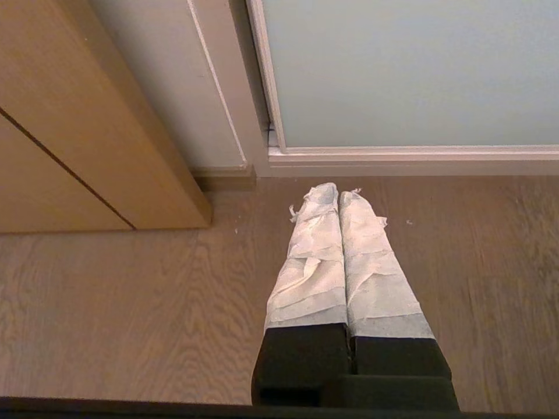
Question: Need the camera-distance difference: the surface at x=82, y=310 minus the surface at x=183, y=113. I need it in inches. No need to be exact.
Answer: 5 inches.

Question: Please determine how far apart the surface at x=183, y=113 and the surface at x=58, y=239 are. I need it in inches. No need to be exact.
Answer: 17 inches.

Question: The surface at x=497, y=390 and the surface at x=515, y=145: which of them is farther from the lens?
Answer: The surface at x=515, y=145.

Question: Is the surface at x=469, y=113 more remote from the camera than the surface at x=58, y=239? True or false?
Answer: False.

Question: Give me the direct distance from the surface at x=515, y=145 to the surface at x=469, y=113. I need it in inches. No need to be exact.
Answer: 6 inches.

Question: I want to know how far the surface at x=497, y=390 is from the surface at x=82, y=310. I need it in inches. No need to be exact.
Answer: 31 inches.

